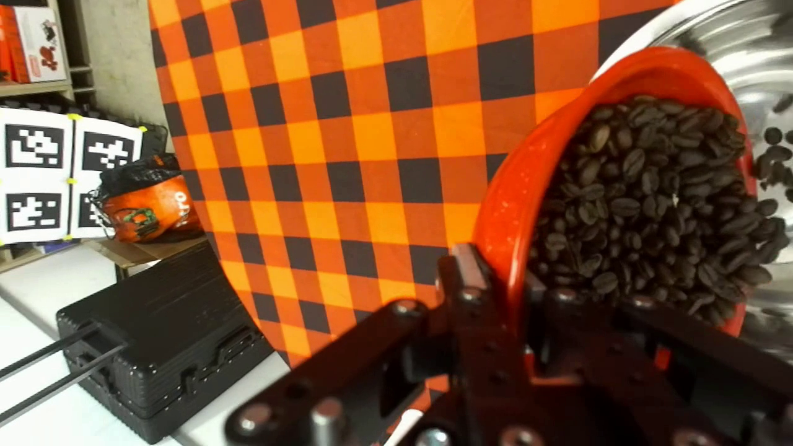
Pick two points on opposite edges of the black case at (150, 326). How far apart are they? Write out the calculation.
Physical span: about 48.3 cm
Endpoints: (123, 280), (201, 409)
Span in pixels = sqrt((201 - 123)^2 + (409 - 280)^2) = 151 px
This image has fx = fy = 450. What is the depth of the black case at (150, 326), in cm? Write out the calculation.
Distance = focal length * physical span / span in pixels = 450 * 48.3 / 151 = 143.9 cm
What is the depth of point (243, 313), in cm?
144.9
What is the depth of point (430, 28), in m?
0.346
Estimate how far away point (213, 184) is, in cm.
55.7
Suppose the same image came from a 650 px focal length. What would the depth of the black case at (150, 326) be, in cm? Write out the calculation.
Distance = focal length * physical span / span in pixels = 650 * 48.3 / 151 = 207.9 cm
